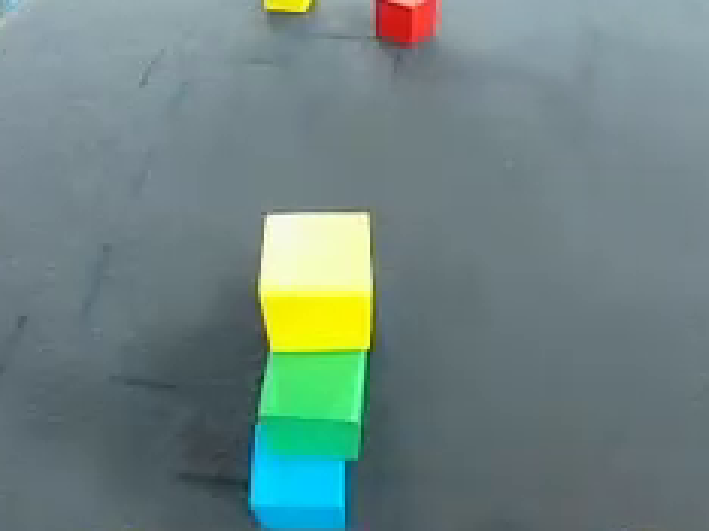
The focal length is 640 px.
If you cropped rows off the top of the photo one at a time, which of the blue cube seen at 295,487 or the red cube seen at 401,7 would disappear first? the red cube
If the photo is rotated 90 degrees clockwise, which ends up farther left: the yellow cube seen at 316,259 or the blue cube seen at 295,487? the blue cube
